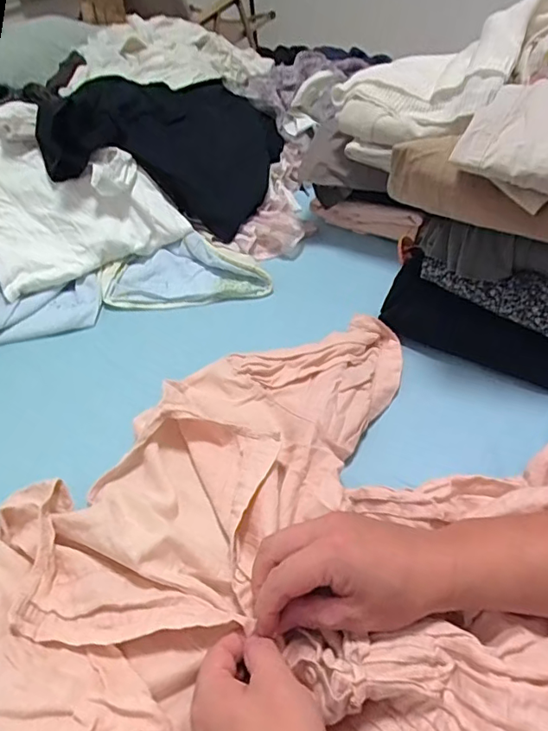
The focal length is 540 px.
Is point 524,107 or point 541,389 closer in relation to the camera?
point 524,107

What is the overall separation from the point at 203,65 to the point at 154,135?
444 millimetres

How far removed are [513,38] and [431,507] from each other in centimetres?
50.5

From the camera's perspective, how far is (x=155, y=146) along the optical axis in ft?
2.465

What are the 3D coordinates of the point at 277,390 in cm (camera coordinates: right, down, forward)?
(0.3, 2.5, 55.0)

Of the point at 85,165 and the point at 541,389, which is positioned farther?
the point at 85,165

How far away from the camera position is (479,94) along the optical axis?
55.0 cm

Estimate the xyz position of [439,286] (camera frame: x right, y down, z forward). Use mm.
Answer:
(175, -83, 566)

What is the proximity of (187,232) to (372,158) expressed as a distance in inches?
10.37

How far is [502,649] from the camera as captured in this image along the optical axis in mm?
342

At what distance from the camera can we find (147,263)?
736 mm

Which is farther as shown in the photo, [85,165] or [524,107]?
[85,165]

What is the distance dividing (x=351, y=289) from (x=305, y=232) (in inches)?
4.54

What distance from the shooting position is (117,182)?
71.0cm

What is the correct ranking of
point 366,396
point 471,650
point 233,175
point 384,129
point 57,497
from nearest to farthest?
point 471,650
point 57,497
point 366,396
point 384,129
point 233,175

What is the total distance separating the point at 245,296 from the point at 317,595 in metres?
0.417

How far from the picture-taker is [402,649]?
0.344 meters

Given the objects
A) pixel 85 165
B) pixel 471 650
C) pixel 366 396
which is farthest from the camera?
pixel 85 165

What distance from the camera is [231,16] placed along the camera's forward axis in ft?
7.004

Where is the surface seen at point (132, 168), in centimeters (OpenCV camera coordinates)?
(-19.4, -27.1, 73.6)

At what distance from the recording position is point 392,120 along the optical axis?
0.626m

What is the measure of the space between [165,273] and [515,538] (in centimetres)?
53.7

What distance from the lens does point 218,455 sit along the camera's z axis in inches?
19.49
